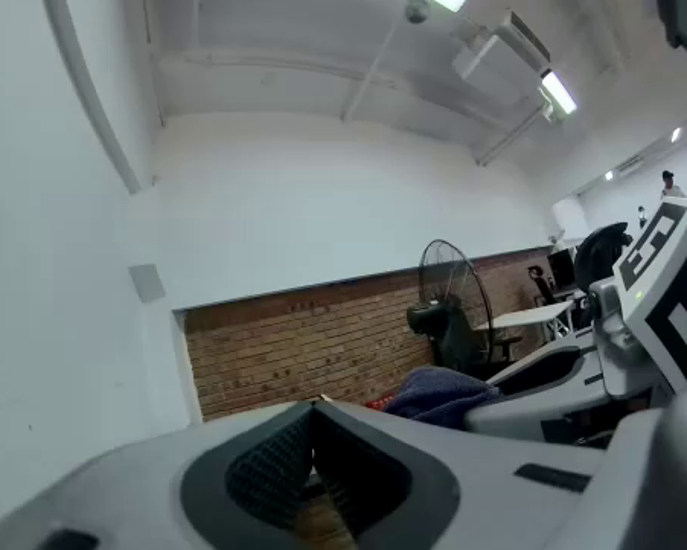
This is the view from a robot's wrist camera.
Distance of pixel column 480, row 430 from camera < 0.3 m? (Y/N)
Y

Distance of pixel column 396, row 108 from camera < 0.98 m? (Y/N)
N

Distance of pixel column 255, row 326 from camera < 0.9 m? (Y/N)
N

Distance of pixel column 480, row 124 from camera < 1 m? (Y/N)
N

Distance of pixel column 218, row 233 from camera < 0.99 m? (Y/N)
N

